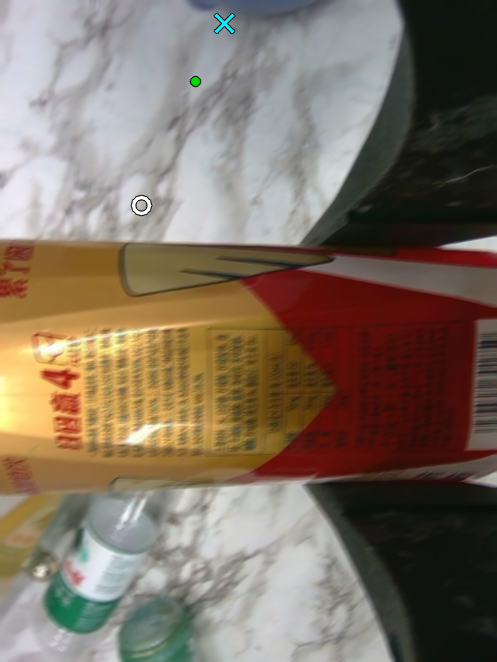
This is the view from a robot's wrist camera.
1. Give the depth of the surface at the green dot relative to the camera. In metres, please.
0.360
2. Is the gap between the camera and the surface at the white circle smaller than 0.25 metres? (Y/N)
N
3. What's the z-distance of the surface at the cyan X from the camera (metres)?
0.352
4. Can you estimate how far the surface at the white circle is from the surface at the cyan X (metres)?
0.154
